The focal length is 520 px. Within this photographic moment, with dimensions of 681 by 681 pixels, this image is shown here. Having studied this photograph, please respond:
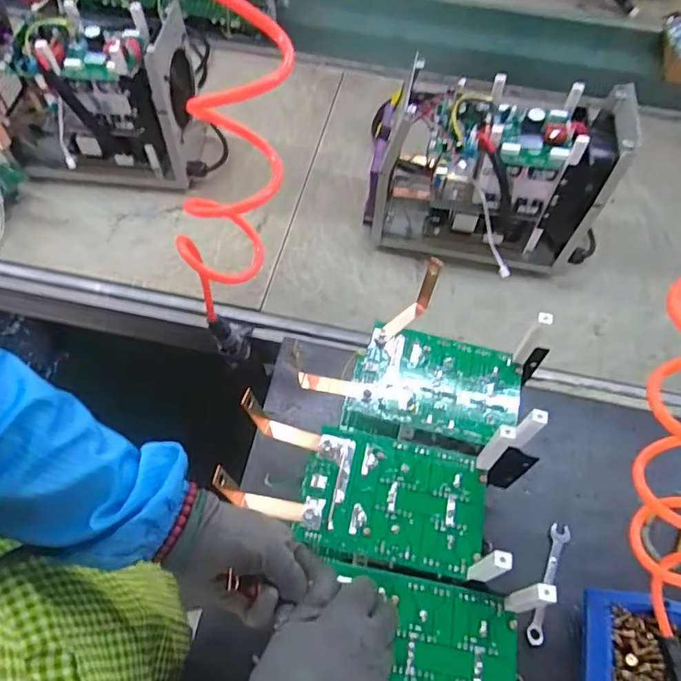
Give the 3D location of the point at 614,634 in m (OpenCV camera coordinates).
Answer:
(0.270, 0.290, 0.513)

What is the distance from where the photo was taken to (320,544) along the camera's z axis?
0.461 metres

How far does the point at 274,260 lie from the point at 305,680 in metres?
0.579

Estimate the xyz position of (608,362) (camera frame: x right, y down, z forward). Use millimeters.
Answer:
(376, 30, 729)

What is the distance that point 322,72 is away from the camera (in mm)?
1040

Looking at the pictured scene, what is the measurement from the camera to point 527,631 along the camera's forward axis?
541 millimetres

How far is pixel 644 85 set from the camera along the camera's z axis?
1.052 meters

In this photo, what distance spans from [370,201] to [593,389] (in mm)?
407

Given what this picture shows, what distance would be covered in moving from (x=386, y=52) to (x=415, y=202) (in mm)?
455

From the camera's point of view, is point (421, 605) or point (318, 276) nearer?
point (421, 605)

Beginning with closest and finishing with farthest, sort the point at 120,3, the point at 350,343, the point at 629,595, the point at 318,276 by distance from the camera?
the point at 629,595 → the point at 350,343 → the point at 318,276 → the point at 120,3

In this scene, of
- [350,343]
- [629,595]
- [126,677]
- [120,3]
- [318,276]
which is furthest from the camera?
[120,3]

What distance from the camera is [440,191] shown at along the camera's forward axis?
29.61 inches

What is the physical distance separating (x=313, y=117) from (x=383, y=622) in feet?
2.782

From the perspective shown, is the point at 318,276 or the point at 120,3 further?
the point at 120,3

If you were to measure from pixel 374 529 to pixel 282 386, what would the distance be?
257 mm

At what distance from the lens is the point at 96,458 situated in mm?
378

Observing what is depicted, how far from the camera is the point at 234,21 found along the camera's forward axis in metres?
1.059

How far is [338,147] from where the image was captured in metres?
0.923

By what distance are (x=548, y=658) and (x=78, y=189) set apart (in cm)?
92.2

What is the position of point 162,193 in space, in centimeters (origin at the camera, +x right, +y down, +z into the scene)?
(-29.2, -24.2, 85.3)

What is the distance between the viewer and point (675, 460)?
2.103ft

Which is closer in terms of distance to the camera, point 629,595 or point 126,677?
point 126,677
